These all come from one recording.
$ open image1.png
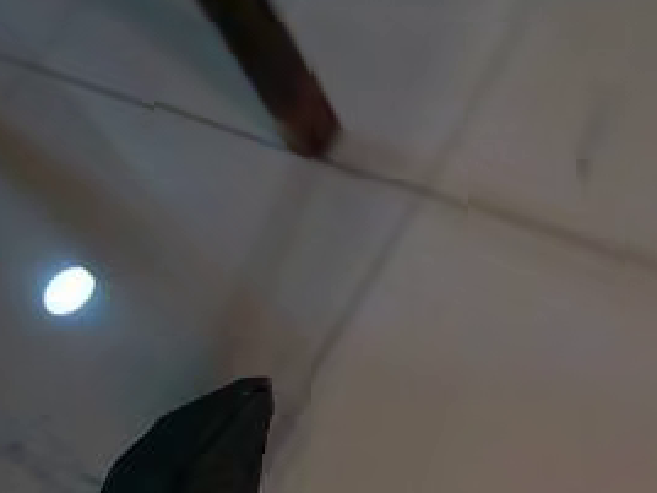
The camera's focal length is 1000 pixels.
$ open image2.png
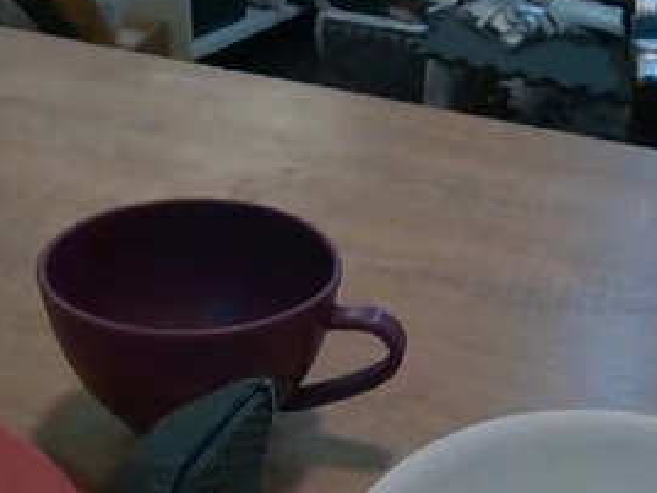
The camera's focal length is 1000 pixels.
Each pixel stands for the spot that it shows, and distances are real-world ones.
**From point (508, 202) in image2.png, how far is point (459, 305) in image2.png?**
4.7 inches

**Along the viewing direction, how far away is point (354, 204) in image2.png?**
20.8 inches

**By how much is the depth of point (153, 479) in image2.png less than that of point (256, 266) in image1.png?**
35.9 inches

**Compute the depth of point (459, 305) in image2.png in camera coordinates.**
17.3 inches

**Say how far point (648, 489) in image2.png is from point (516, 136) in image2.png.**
15.5 inches

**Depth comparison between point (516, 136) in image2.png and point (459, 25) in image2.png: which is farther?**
point (459, 25) in image2.png

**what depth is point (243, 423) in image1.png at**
4.1 inches

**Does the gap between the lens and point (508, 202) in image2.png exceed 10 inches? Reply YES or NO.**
YES

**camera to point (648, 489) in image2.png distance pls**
10.7 inches

